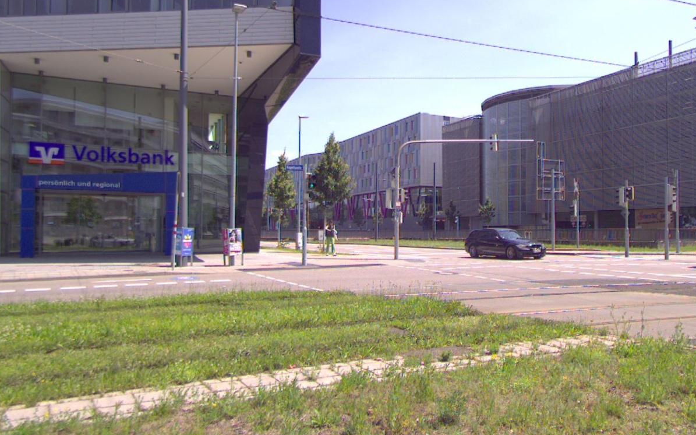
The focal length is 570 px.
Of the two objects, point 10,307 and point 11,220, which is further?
point 11,220

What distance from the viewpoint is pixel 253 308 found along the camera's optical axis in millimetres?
9077

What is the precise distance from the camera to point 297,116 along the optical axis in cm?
3883

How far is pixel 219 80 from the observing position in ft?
97.4

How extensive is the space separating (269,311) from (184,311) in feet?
4.02

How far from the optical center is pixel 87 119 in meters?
29.9

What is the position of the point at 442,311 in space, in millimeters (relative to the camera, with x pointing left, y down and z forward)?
(-1448, 1386, 8657)

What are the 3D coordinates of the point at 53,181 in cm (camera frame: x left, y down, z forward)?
(1296, -152, 2674)

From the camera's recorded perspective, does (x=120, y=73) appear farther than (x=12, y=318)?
Yes

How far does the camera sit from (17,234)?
85.9 ft

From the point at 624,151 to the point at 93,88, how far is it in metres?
68.8

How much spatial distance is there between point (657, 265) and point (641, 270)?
1.80 meters

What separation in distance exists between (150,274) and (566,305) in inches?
443

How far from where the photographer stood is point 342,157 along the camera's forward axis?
34.9 metres

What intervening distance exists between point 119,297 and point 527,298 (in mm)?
7588

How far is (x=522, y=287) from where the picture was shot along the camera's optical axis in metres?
12.6

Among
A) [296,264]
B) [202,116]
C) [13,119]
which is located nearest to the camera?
[296,264]

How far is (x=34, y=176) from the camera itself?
2648 cm

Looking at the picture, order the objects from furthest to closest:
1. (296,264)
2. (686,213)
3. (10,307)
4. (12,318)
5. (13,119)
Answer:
(686,213), (13,119), (296,264), (10,307), (12,318)

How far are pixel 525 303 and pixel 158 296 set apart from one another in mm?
6779

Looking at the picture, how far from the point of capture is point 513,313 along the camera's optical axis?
8.41m

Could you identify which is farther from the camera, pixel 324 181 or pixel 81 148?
pixel 324 181

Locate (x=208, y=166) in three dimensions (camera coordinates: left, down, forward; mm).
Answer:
(7575, -2682, 32442)
